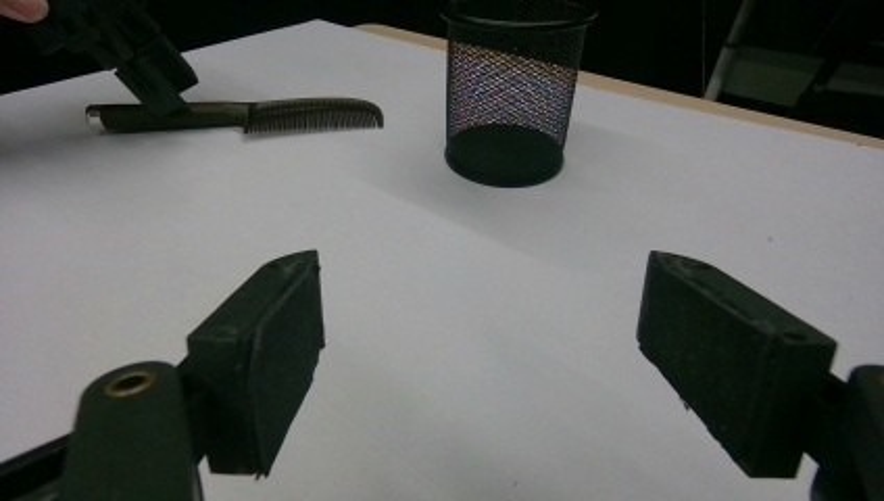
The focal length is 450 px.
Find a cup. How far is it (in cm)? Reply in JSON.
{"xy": [513, 36], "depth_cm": 23.3}
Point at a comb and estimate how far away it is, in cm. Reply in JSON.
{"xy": [313, 113], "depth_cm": 35.2}
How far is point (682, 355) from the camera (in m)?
0.086
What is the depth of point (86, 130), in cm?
35.0
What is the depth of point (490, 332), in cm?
20.1
